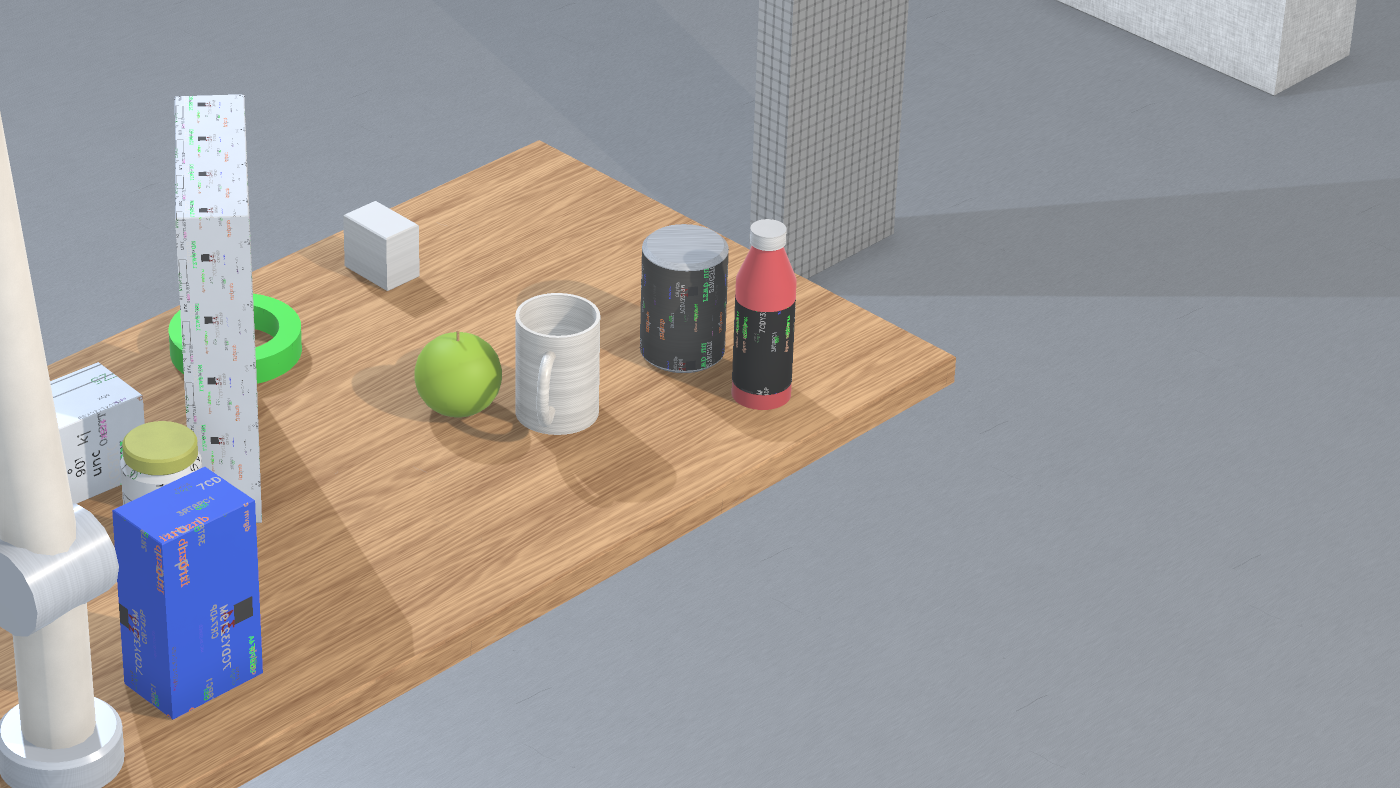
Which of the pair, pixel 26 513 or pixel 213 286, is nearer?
pixel 26 513

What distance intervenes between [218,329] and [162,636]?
27.5 cm

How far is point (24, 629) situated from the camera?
2.652m

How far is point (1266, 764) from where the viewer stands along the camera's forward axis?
3799 millimetres

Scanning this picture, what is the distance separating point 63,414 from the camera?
301.9 cm

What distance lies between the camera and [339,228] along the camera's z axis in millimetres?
4636

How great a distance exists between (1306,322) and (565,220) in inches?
53.68

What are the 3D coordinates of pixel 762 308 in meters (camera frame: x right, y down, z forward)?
(0.052, -0.071, 3.140)

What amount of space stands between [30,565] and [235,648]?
0.246 meters

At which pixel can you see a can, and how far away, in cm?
[683,298], 319.4 cm

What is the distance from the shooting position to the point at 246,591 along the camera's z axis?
281.6 cm

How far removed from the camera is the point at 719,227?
4664 millimetres

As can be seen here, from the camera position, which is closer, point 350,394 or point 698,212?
point 350,394

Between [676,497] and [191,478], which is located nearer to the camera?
[191,478]

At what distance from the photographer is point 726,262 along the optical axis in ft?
10.512

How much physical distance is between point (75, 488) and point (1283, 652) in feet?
4.789

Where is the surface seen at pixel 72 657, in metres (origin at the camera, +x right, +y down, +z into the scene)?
(-0.449, 0.189, 2.693)

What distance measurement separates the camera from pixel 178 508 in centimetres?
276.8

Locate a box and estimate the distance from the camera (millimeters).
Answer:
(217,287), 2910 millimeters
